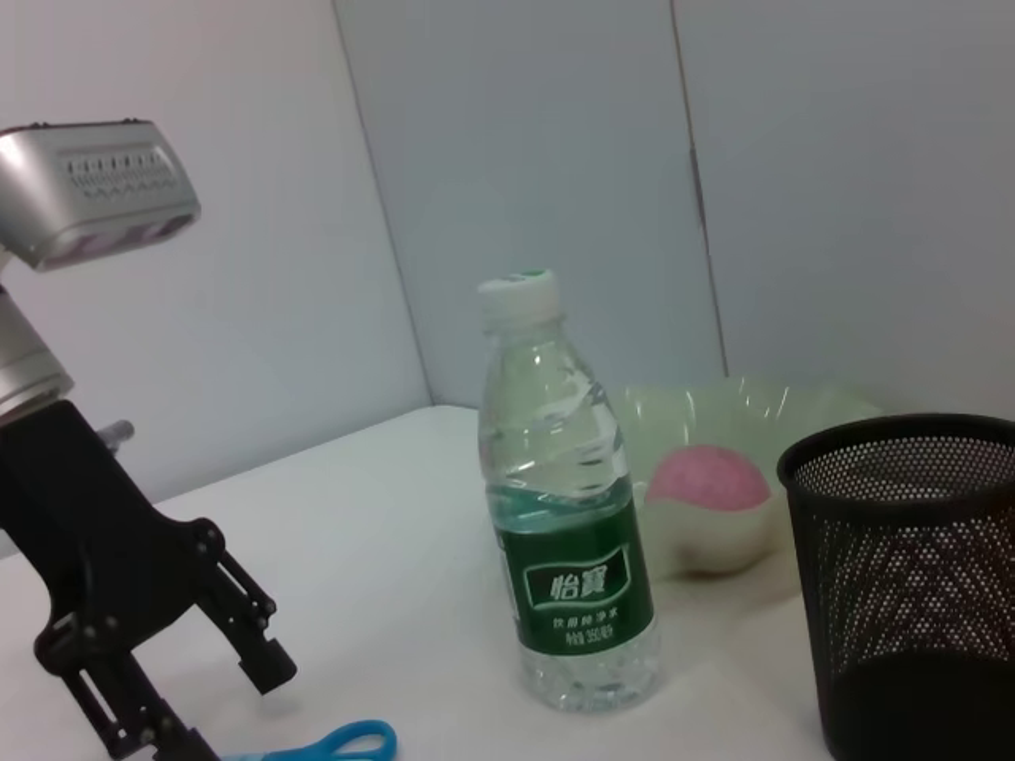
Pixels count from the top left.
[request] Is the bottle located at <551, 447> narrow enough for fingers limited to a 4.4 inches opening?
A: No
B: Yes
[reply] B
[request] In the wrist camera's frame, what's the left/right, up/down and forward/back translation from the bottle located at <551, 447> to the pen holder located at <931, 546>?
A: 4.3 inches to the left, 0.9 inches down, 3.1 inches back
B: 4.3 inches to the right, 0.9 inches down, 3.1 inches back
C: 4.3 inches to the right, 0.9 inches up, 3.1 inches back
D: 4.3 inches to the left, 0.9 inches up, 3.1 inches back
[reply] B
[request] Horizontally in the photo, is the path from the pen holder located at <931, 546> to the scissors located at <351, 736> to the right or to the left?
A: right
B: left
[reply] B
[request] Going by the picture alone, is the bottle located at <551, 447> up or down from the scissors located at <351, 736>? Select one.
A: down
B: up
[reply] B
